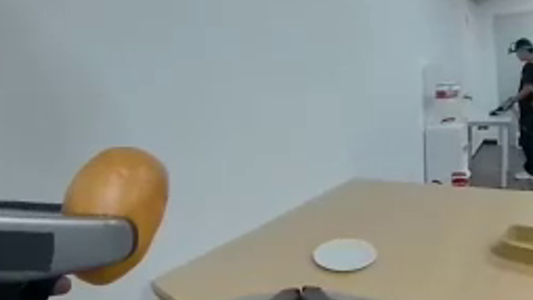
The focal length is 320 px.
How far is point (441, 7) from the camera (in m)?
2.850
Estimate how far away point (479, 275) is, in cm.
57.5
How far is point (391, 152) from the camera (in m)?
1.796
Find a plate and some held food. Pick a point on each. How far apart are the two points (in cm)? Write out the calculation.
Plate: pixel (347, 256), depth ≈ 71.9 cm
Held food: pixel (114, 206), depth ≈ 16.1 cm
Difference across the image ≈ 32.9 cm
Depth difference = 71.9 − 16.1 = 55.8 cm
Distance = √(difference across the image² + depth difference²) = √(32.9² + 55.8²) = 64.8 cm
